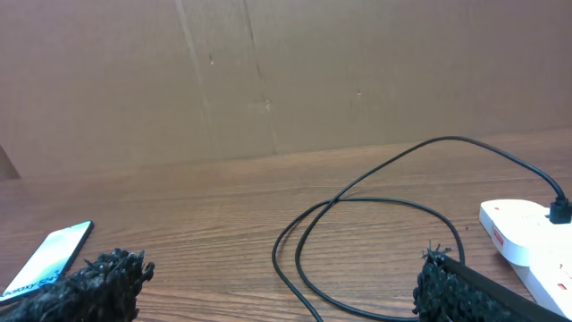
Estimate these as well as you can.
Operator: Along the camera's axes (x right, y down, z forward), how many inches is the connector from the gripper's fingertips in x, in y, and in z? Make each value positive if it lies on that axis's positive side of the fingertips.
Robot: (9.5, 0.3, 6.1)
Operator: Position of the power strip w.r.t. the fingertips, camera axes x right, y down, z forward, in inches.
Robot: (8.8, 1.5, 6.3)
